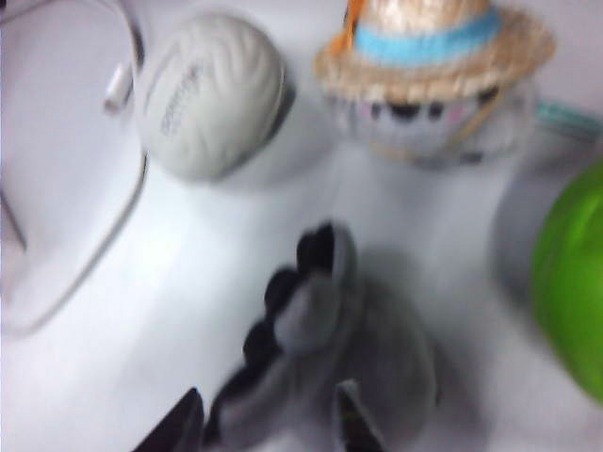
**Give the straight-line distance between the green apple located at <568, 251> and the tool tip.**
Roughly 3.0 in.

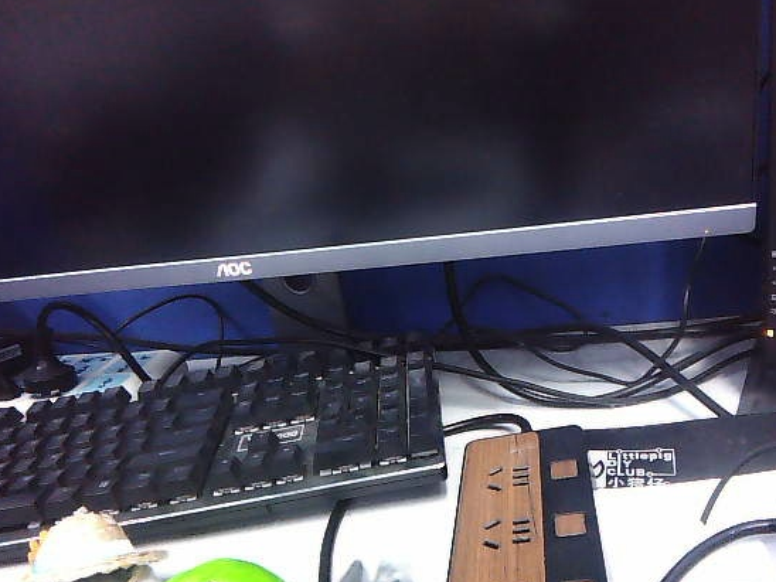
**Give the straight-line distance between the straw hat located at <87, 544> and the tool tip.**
Roughly 10.5 in.

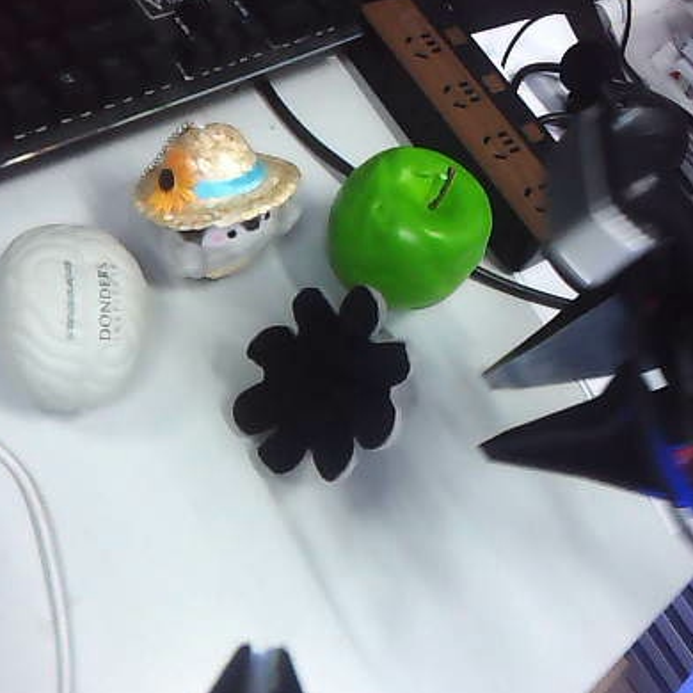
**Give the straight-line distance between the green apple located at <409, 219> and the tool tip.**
Roughly 11.8 in.

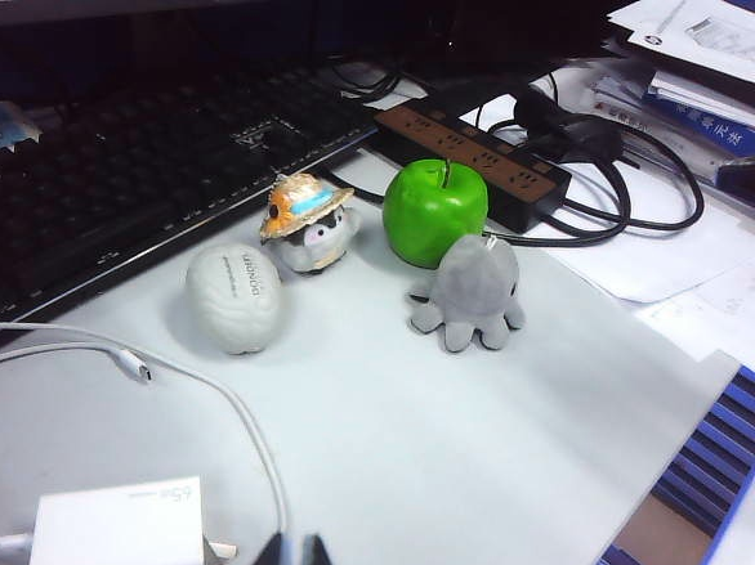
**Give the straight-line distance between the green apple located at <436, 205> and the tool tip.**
Roughly 13.7 in.

